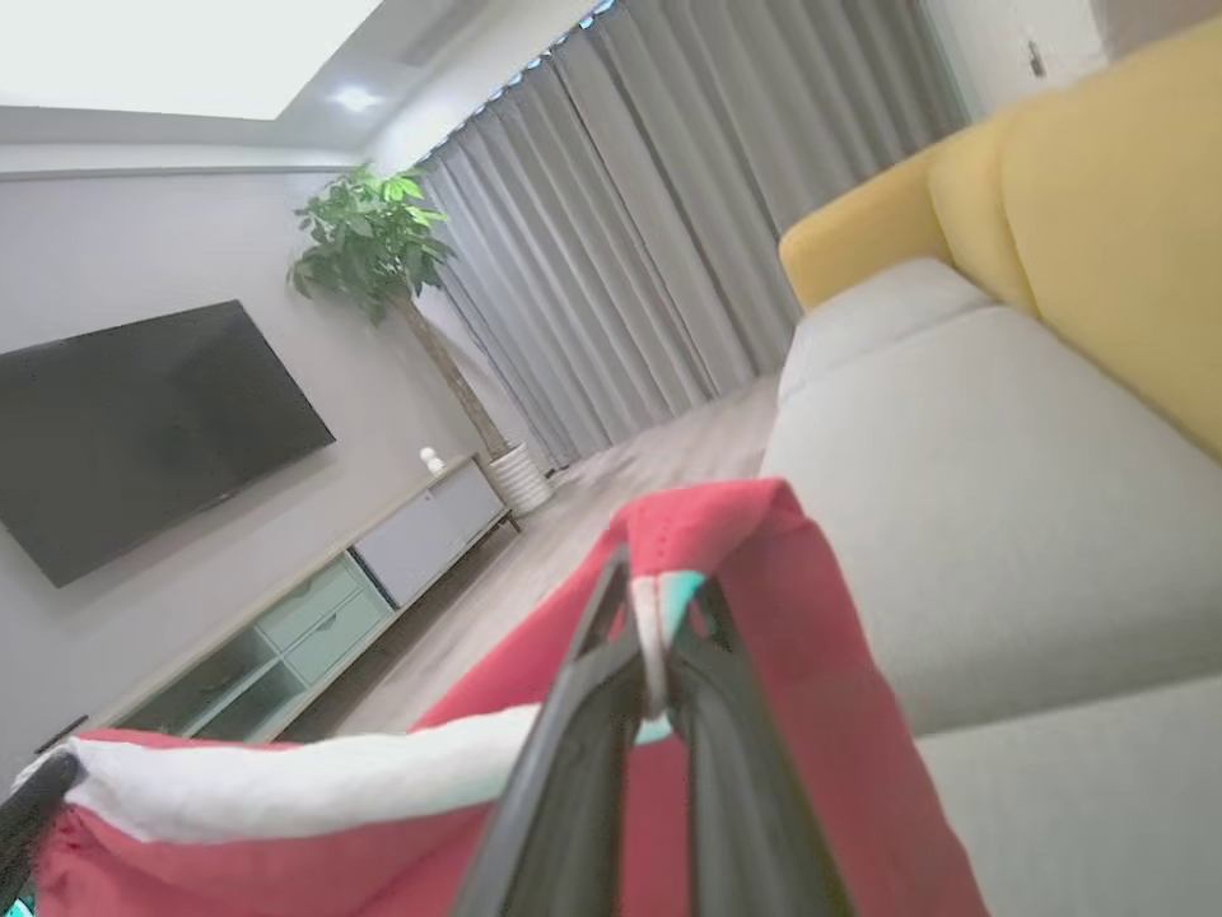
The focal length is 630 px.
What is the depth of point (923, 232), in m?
2.381
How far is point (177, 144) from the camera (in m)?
2.762
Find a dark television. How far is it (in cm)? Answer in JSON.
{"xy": [110, 428], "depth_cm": 209.1}
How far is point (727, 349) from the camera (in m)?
3.687
